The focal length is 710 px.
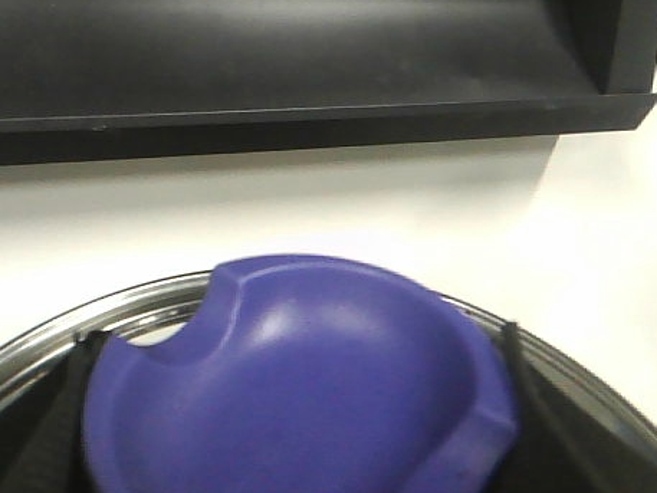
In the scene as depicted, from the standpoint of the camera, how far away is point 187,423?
0.337 ft

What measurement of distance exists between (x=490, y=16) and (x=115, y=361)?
14.52 inches

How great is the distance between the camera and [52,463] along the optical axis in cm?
8.3

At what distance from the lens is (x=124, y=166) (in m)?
0.392

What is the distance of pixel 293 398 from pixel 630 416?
8.3 centimetres

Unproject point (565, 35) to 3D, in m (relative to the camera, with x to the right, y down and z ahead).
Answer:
(0.141, -0.126, 0.420)

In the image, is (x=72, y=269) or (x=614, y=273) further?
(x=614, y=273)

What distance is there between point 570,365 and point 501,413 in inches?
2.78

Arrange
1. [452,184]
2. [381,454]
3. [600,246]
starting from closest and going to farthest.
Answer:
[381,454]
[452,184]
[600,246]

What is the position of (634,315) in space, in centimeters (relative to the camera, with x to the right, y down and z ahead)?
(22.5, 5.0, 54.3)

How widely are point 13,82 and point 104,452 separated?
274mm

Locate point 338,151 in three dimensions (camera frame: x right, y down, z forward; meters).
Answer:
(0.006, -0.059, 0.434)

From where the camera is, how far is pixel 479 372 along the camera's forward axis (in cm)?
10.6

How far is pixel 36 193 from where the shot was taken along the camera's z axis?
0.380 m

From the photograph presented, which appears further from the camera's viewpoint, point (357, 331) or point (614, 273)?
point (614, 273)

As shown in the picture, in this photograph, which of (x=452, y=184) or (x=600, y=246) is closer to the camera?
(x=452, y=184)

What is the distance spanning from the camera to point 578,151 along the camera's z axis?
0.486 m

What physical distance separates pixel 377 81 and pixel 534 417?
308 millimetres

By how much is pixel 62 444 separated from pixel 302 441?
0.036 m

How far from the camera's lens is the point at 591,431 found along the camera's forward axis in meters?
0.089

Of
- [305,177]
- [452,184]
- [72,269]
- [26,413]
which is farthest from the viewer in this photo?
[452,184]

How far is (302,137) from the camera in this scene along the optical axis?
357 millimetres

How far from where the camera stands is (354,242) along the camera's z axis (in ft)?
1.483
